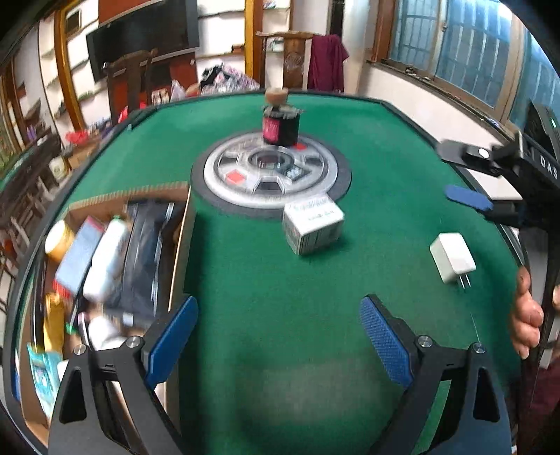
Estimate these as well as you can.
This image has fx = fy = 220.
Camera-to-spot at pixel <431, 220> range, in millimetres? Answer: 237
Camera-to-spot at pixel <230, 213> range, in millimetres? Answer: 232
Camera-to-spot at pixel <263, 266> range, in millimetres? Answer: 193
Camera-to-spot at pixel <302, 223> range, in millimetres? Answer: 182
